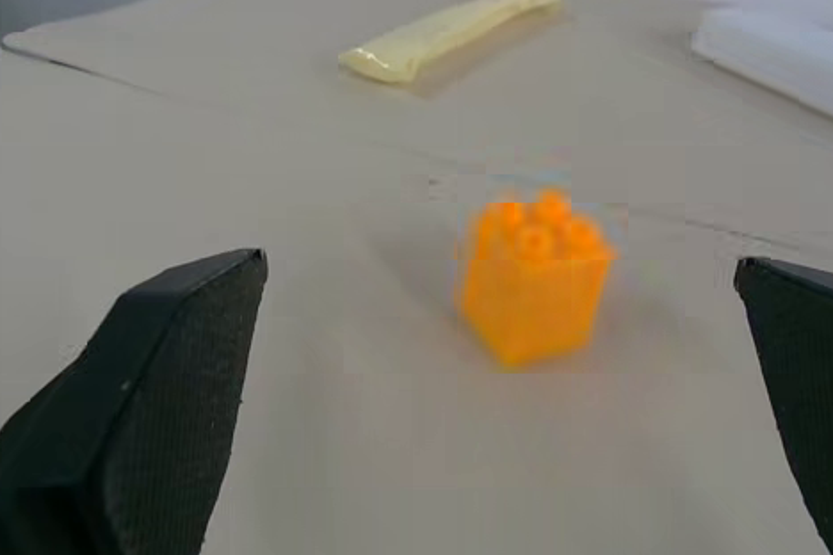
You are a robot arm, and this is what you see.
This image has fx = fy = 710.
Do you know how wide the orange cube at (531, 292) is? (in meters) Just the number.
0.041
